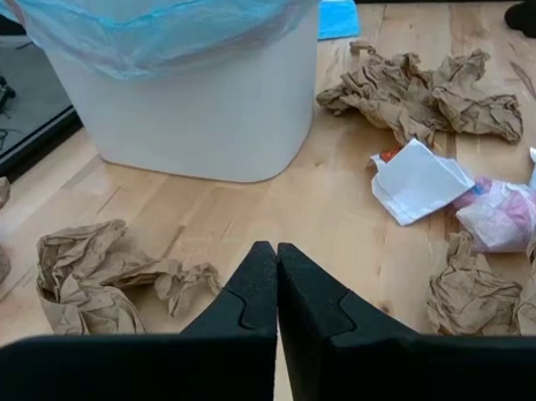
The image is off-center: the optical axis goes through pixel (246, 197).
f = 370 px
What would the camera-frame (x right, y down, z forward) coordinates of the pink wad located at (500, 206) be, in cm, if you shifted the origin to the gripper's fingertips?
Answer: 13.9, -1.3, 10.7
